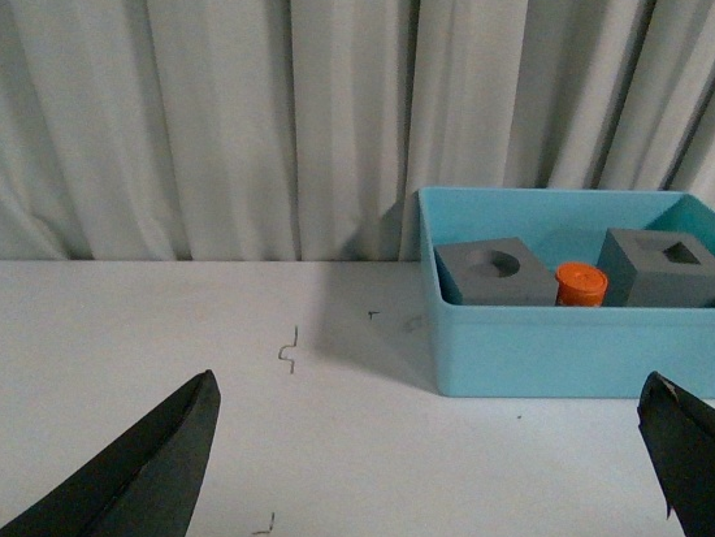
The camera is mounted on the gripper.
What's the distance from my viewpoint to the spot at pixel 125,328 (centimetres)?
Approximately 53.8 centimeters.

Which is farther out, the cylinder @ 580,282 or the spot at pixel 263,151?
The more distant is the spot at pixel 263,151.

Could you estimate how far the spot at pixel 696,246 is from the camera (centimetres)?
It's 50.4 centimeters away.

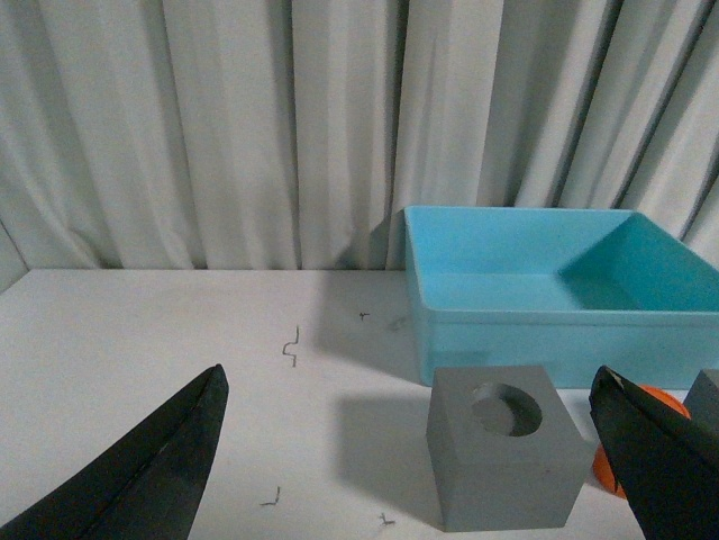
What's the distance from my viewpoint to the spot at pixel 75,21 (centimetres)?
Approximately 45.3 centimeters.

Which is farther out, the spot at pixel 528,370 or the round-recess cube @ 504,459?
The more distant is the spot at pixel 528,370.

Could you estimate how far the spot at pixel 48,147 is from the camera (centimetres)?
It's 53.9 centimeters away.

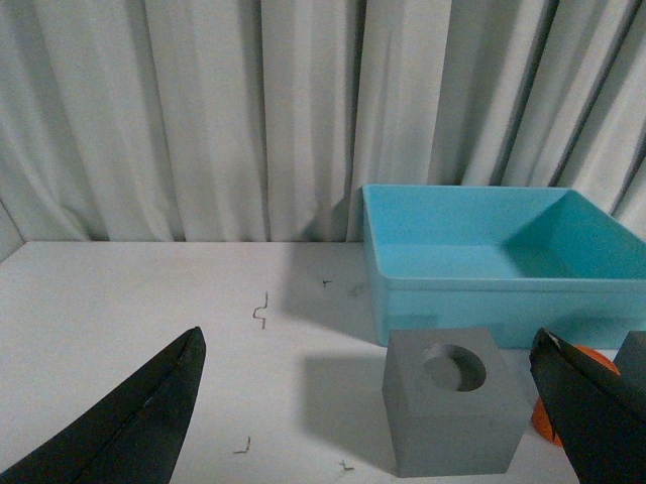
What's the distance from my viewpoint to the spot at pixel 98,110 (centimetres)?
Approximately 50.9 centimeters.

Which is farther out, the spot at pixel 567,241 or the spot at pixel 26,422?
The more distant is the spot at pixel 567,241.

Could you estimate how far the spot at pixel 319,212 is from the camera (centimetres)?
It's 61.7 centimeters away.

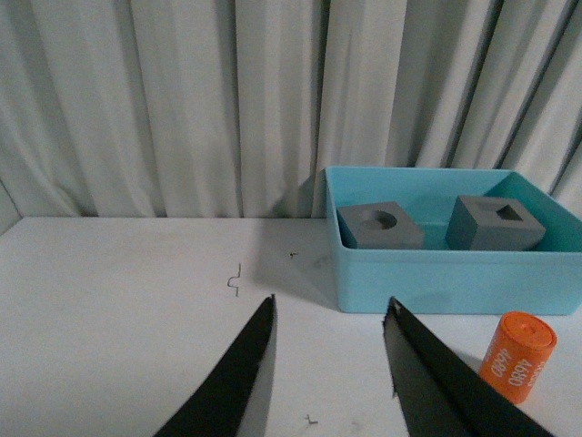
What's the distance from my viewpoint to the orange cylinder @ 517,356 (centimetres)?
Approximately 31.9 centimeters.

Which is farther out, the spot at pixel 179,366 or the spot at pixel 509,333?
The more distant is the spot at pixel 179,366.

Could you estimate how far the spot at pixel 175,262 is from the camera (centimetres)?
It's 53.6 centimeters away.

